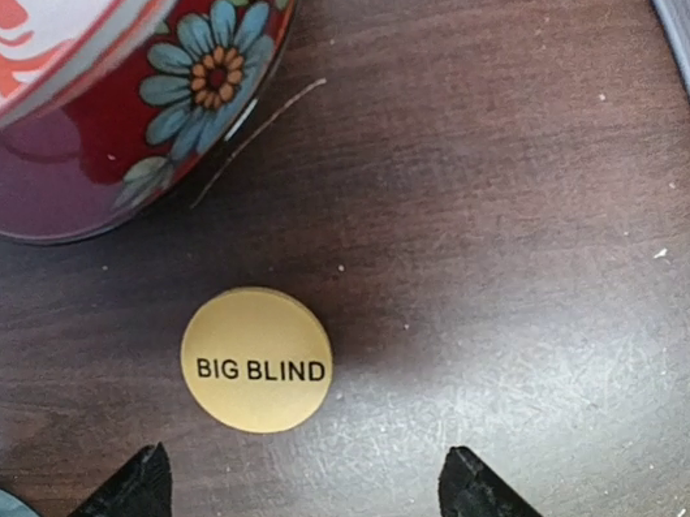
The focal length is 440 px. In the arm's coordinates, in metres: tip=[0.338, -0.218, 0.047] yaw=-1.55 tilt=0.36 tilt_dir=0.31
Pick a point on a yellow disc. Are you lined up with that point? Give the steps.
Yellow disc: pixel (255, 349)
Spot straight below the gripper: (316, 409)
Gap right in the image ≈ -0.019 m
Gap up in the image ≈ 0.018 m
Image right, in the arm's axes = (cos(yaw), sin(yaw)) = (cos(-1.55), sin(-1.55)) = (0.021, -1.000)
Image up, in the arm's axes = (-sin(yaw), cos(yaw)) = (1.000, 0.021)
Move = gap right × image right + gap up × image up = -0.019 × (0.021, -1.000) + 0.018 × (1.000, 0.021) = (0.018, 0.019) m
Goal = tip + move = (0.338, -0.218) + (0.018, 0.019) = (0.356, -0.199) m
Length of the move = √(0.018² + 0.019²) = 0.026 m
Lined up (within 0.02 m)? 0.026 ≥ 0.02, so no
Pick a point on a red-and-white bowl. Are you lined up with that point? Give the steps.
Red-and-white bowl: pixel (0, 17)
Spot straight below the gripper: (316, 409)
Gap right in the image ≈ -0.097 m
Gap up in the image ≈ 0.122 m
Image right, in the arm's axes = (cos(yaw), sin(yaw)) = (cos(-1.55), sin(-1.55)) = (0.021, -1.000)
Image up, in the arm's axes = (-sin(yaw), cos(yaw)) = (1.000, 0.021)
Move = gap right × image right + gap up × image up = -0.097 × (0.021, -1.000) + 0.122 × (1.000, 0.021) = (0.120, 0.100) m
Goal = tip + move = (0.338, -0.218) + (0.120, 0.100) = (0.458, -0.118) m
Length of the move = √(0.120² + 0.100²) = 0.156 m
Lined up (within 0.02 m)? 0.156 ≥ 0.02, so no
